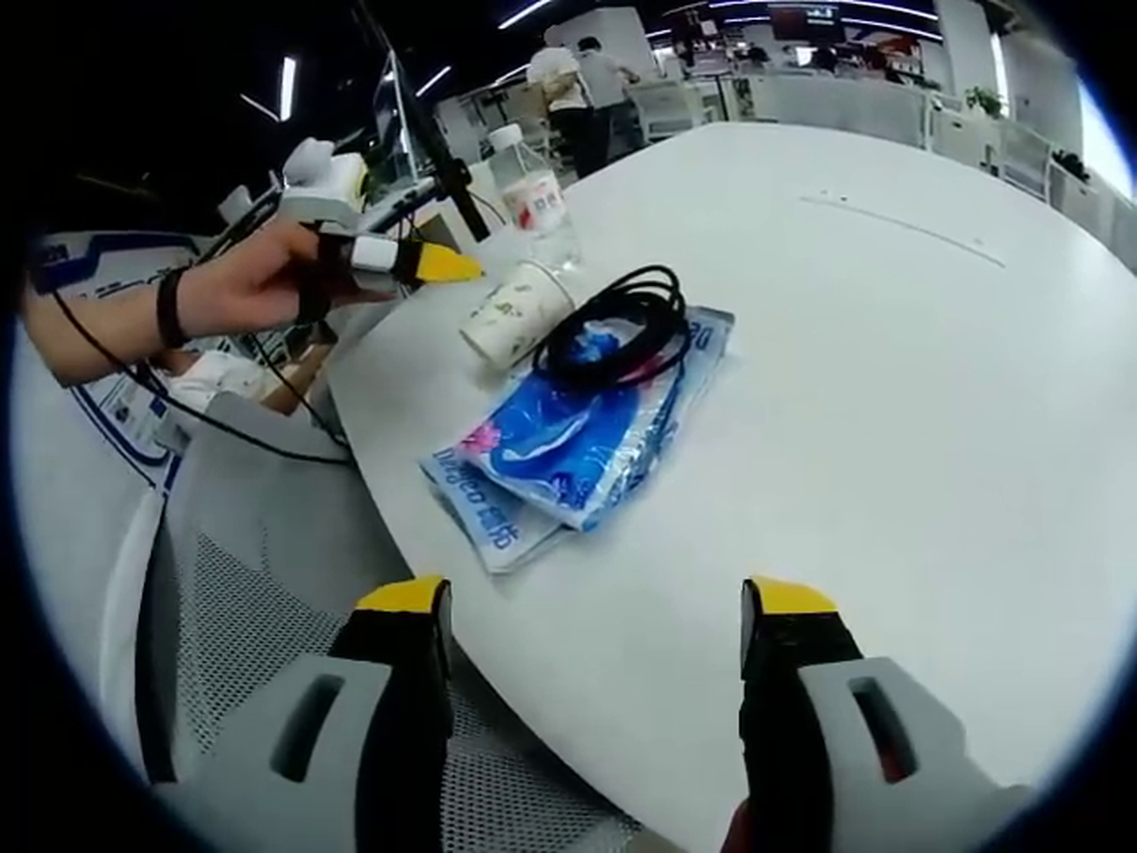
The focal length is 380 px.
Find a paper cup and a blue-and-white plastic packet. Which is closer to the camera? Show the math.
Paper cup: pixel (530, 301), depth ≈ 28.1 cm
Blue-and-white plastic packet: pixel (558, 448), depth ≈ 20.6 cm
Depths: 20.6 < 28.1
Answer: blue-and-white plastic packet
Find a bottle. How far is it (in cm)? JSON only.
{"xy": [526, 185], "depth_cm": 31.1}
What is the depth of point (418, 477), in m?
0.27
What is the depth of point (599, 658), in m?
0.15
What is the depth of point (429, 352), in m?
0.38
